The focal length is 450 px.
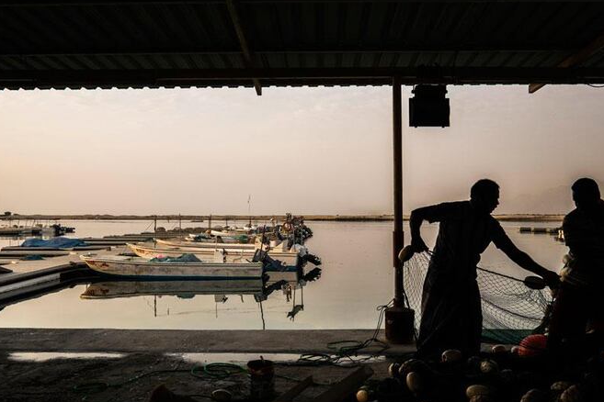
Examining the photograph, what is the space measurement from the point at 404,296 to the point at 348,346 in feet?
3.79

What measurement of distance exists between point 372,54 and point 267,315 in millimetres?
13134

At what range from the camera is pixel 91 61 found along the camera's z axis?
715 cm

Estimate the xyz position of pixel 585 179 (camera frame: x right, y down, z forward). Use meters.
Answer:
(2.53, -0.19, 4.04)

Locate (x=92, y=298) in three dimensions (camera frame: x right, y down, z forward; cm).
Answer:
(-979, 458, 2082)

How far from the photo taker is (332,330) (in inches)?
268

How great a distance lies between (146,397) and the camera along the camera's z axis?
4.14 meters

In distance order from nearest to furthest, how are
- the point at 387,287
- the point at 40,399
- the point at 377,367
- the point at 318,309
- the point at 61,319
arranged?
the point at 40,399 < the point at 377,367 < the point at 61,319 < the point at 318,309 < the point at 387,287

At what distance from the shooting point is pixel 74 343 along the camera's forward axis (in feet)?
20.1

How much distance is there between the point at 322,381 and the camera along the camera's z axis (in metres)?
4.60

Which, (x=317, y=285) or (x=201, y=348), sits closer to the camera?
(x=201, y=348)

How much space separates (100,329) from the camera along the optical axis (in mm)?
6973

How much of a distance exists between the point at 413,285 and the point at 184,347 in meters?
4.05

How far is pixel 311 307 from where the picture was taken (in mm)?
19499

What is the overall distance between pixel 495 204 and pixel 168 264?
68.9 ft

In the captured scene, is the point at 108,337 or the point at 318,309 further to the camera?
the point at 318,309

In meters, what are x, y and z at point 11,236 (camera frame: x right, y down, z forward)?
(-41.21, 5.05, 63.36)

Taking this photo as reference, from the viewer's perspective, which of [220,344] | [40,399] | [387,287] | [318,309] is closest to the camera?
[40,399]

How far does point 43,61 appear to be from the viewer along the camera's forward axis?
7142 mm

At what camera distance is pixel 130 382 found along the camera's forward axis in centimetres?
457

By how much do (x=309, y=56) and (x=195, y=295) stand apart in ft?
60.0

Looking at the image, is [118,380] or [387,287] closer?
[118,380]

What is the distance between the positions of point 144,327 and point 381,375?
1222 centimetres
